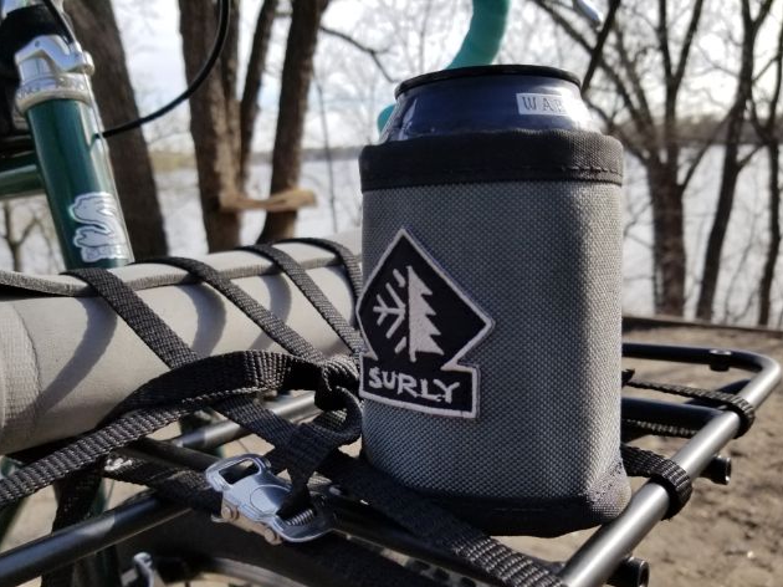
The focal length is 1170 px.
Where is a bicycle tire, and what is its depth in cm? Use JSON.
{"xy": [332, 586], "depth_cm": 42.8}
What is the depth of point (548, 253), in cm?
30.9
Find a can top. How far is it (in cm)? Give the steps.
Pixel: (487, 102)
Opposite edges: (393, 112), (579, 97)
Size in the image = sqrt((579 - 393)**2 + (112 - 97)**2) = 187 px
Actual size ~ 5.0 cm
Depth = focal length * actual size / size in the image = 1170 * 5.0 / 187 = 31.3 cm
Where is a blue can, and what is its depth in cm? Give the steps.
Pixel: (495, 301)
Opposite edges: (480, 70), (510, 532)
Size in the image = sqrt((510 - 480)**2 + (532 - 70)**2) = 463 px
Actual size ~ 12.5 cm
Depth = focal length * actual size / size in the image = 1170 * 12.5 / 463 = 31.6 cm
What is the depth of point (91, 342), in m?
0.410
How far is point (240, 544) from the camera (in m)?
0.491
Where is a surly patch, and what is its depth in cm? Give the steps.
Pixel: (419, 333)
Opposite edges: (397, 234), (436, 413)
Size in the image = sqrt((436 - 397)**2 + (413 - 234)**2) = 183 px
Actual size ~ 4.9 cm
Depth = focal length * actual size / size in the image = 1170 * 4.9 / 183 = 31.3 cm
